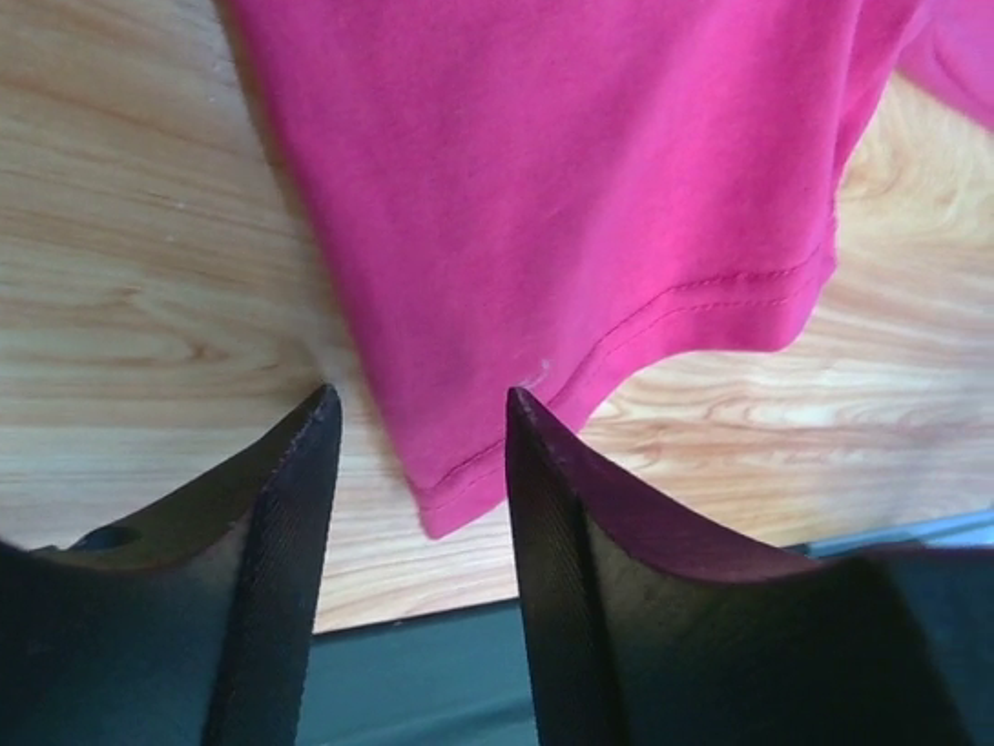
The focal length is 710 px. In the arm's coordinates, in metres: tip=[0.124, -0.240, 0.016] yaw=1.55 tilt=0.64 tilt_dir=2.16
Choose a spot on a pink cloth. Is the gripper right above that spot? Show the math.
Pink cloth: pixel (569, 99)
Where the gripper would land: (401, 395)
Error right in the image ~ 0.039 m
Error up in the image ~ 0.059 m
Image right, in the arm's axes = (cos(yaw), sin(yaw)) = (cos(1.55), sin(1.55)) = (0.021, 1.000)
Image up, in the arm's axes = (-sin(yaw), cos(yaw)) = (-1.000, 0.021)
Move = error right * image right + error up * image up = 0.039 * (0.021, 1.000) + 0.059 * (-1.000, 0.021) = (-0.058, 0.040) m
Target = tip + move = (0.124, -0.240) + (-0.058, 0.040) = (0.066, -0.200) m
Distance to move = sqrt((-0.058)**2 + 0.040**2) = 0.070 m
Lined up (within 0.02 m)? 0.070 >= 0.02, so no
